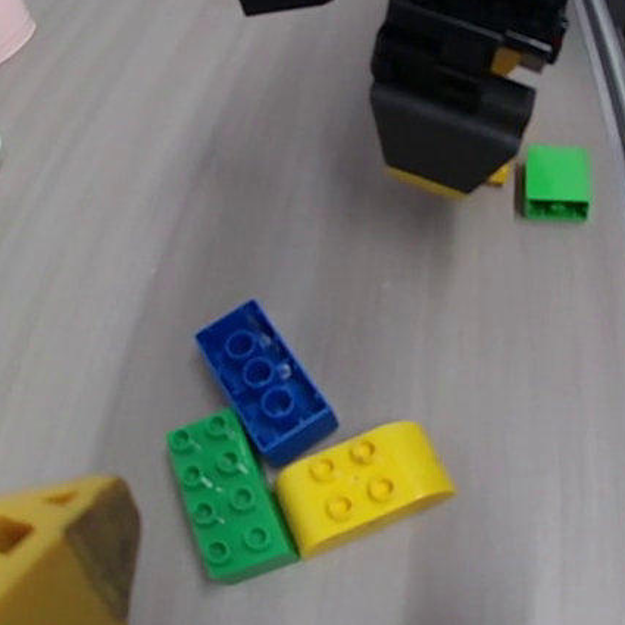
Would taping a card over the right half of the image leave the square green brick near (556, 183) mostly uncovered?
Answer:
No.
If the square green brick near (556, 183) is to end up where the rounded yellow brick near (363, 487) is now, must it go right or left in the camera view?
Answer:
Left.
If the image is covered over from the top downward, is the square green brick near (556, 183) hidden before the blue brick near (265, 380)?
Answer:
Yes.
To shrink the gap between the rounded yellow brick near (363, 487) and the blue brick near (265, 380), which way in the picture should the rounded yellow brick near (363, 487) be slid, left or right?
Answer:
Left.
Seen from the wrist camera, should the robot steer its gripper left or right to approach the blue brick near (265, 380)?
Answer:
Left.
